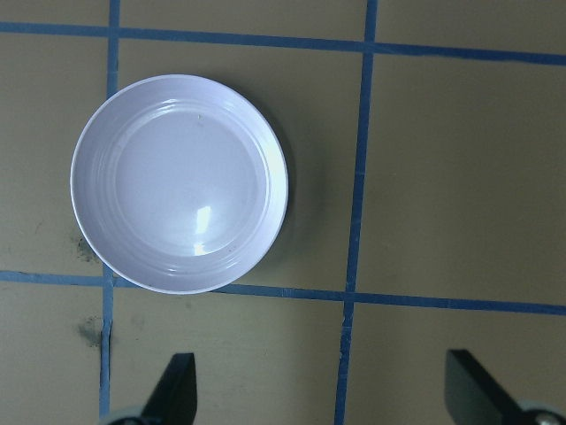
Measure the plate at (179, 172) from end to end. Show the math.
Actual size ~ 20.0 cm
Endpoints: (179, 75), (179, 293)
Size in pixels = 293 - 75 = 218 px
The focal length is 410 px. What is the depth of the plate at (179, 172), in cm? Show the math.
Depth = focal length * actual size / size in pixels = 410 * 20.0 / 218 = 37.6 cm
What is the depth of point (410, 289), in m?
0.41
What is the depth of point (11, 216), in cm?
40.7
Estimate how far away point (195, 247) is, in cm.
40.4
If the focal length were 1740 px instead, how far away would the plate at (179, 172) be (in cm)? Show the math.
Depth = focal length * actual size / size in pixels = 1740 * 20.0 / 218 = 159.6 cm
